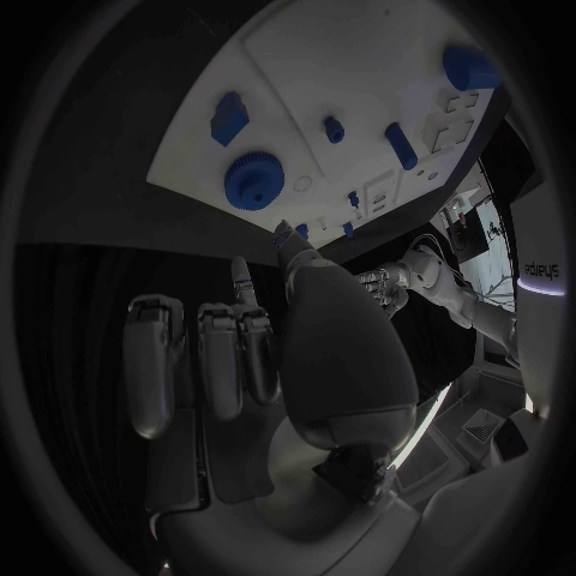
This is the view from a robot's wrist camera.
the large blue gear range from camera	13 centimetres
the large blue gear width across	6 centimetres
